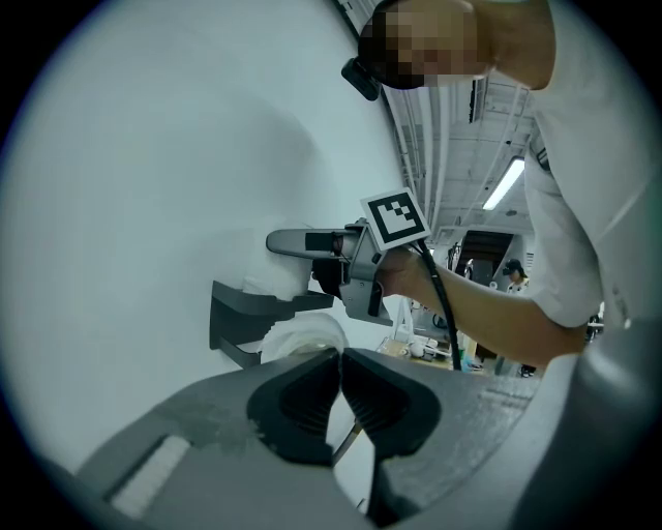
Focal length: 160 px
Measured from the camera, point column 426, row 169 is 1397 mm away.
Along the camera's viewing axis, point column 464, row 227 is 2599 mm out.
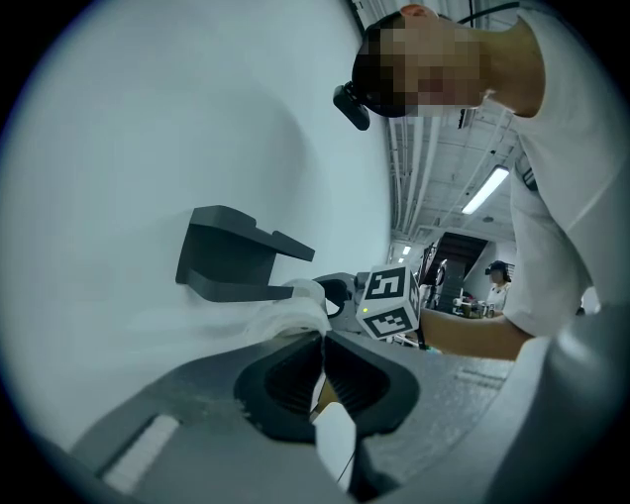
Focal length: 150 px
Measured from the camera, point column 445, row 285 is 2776 mm away.
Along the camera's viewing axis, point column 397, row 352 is 61 mm out.
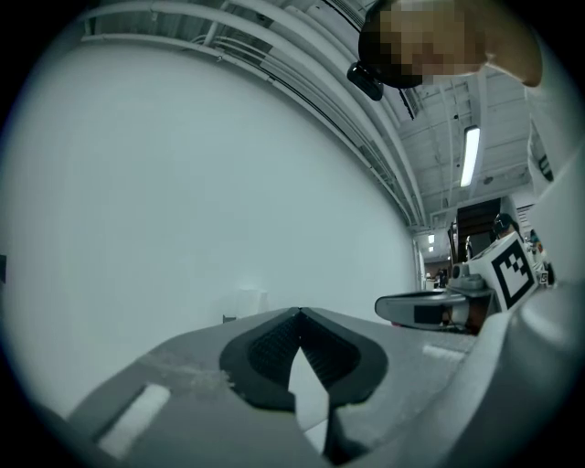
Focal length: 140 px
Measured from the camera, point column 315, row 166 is 840 mm away.
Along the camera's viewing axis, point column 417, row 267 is 2790 mm out.
